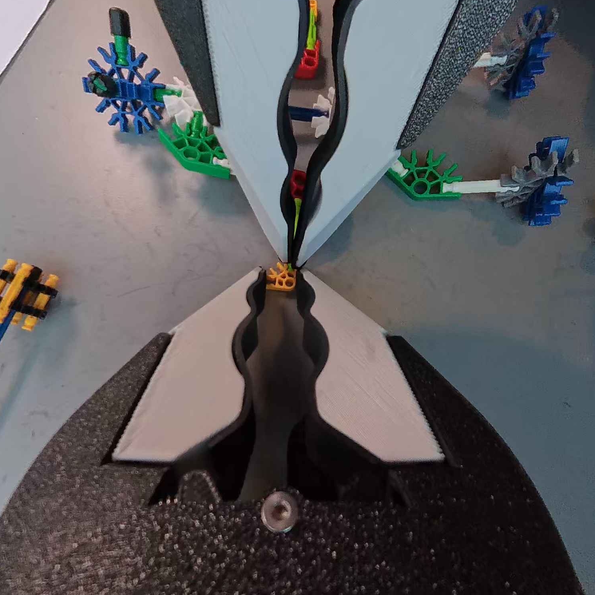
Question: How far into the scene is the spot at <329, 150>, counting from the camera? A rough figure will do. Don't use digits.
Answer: eleven centimetres

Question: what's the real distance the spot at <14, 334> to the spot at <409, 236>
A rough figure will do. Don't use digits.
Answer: nineteen centimetres

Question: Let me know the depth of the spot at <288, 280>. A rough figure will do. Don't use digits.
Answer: fifteen centimetres

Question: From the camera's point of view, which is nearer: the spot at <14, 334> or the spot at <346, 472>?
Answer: the spot at <346, 472>

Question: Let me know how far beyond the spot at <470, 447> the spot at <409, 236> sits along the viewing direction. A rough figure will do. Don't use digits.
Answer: ten centimetres

